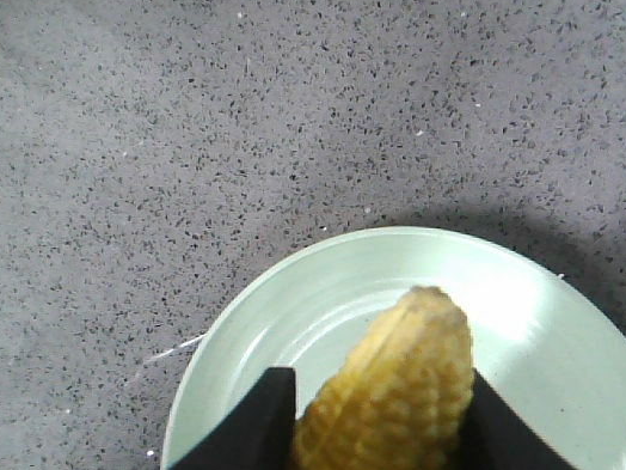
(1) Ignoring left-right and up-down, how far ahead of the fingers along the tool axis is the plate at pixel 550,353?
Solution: 76 mm ahead.
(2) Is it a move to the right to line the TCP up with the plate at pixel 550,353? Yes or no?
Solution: Yes
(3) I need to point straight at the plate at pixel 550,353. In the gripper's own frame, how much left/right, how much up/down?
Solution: Move the gripper 61 mm right and 31 mm down.
